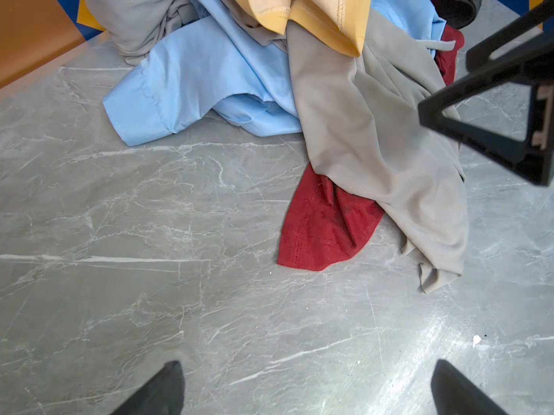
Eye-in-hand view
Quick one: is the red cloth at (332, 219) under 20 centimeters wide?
yes

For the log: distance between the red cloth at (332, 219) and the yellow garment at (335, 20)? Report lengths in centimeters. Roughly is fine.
17 centimeters

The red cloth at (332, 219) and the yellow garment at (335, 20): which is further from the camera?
the red cloth

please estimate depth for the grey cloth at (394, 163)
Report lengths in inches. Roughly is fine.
10 inches

